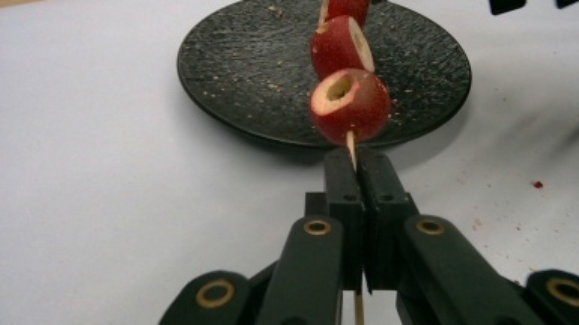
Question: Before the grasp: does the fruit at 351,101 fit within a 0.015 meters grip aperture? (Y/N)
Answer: N

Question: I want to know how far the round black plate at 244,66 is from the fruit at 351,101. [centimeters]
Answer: They're about 15.0 centimeters apart.

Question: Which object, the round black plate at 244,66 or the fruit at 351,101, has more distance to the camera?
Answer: I'd go with the round black plate.

